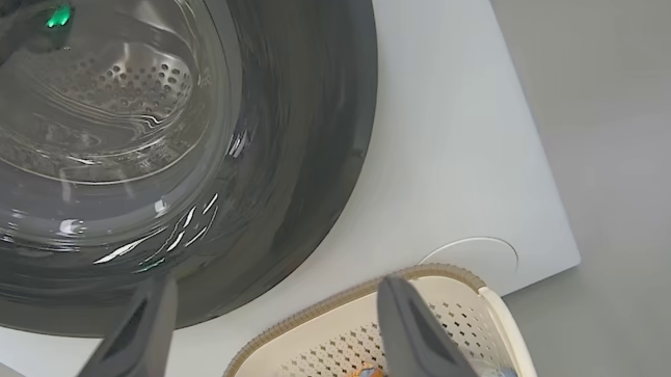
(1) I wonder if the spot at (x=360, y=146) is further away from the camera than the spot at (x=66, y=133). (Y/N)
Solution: N
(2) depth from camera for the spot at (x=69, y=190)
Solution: The depth of the spot at (x=69, y=190) is 43.8 cm.
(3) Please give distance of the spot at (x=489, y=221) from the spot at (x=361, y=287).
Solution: The spot at (x=489, y=221) and the spot at (x=361, y=287) sit about 13.2 cm from each other.
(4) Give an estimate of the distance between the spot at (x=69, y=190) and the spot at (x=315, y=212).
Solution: Going straight from the spot at (x=69, y=190) to the spot at (x=315, y=212) covers 23.1 cm.
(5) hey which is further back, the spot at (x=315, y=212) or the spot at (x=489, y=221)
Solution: In terms of distance to the camera, between the spot at (x=315, y=212) and the spot at (x=489, y=221) the larger belongs to the spot at (x=489, y=221).
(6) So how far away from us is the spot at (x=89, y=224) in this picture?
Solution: From the viewpoint of this photo, the spot at (x=89, y=224) is 44.8 cm away.
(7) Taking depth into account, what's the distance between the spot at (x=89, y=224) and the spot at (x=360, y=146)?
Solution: The actual distance between the spot at (x=89, y=224) and the spot at (x=360, y=146) is close to 26.7 cm.
